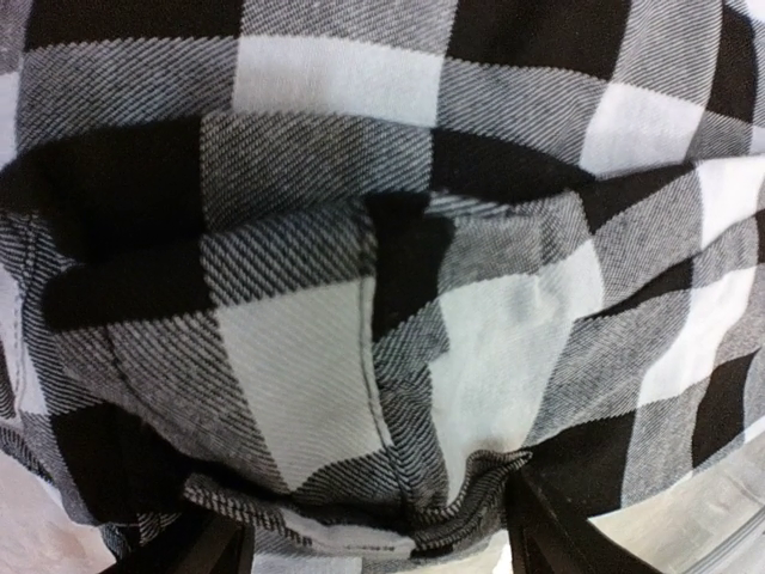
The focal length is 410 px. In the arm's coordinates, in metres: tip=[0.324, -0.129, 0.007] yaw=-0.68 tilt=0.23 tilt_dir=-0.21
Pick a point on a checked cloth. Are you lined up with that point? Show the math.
Checked cloth: pixel (347, 262)
Going straight down, the gripper lands at: (381, 491)
Error right in the image ≈ -0.009 m
Error up in the image ≈ 0.065 m
Image right, in the arm's axes = (cos(yaw), sin(yaw)) = (cos(-0.68), sin(-0.68)) = (0.778, -0.629)
Image up, in the arm's axes = (-sin(yaw), cos(yaw)) = (0.629, 0.778)
Move = error right · image right + error up · image up = -0.009 · (0.778, -0.629) + 0.065 · (0.629, 0.778) = (0.034, 0.056) m
Goal = tip + move = (0.324, -0.129) + (0.034, 0.056) = (0.358, -0.073) m
Distance to move = √(0.034² + 0.056²) = 0.066 m
Lined up (within 0.02 m)? 0.066 ≥ 0.02, so no
